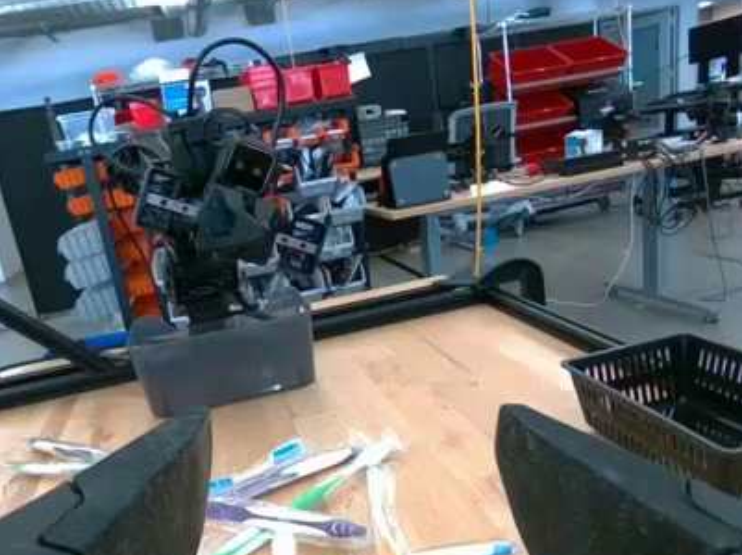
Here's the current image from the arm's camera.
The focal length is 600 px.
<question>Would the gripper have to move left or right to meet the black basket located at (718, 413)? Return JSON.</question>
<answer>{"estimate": "right"}</answer>
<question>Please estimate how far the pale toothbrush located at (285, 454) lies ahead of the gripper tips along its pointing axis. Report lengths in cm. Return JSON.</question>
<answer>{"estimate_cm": 32.1}</answer>
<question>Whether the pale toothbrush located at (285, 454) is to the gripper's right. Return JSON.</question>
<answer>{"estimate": false}</answer>
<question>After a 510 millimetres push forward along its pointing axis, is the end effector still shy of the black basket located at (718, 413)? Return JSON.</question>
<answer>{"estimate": false}</answer>
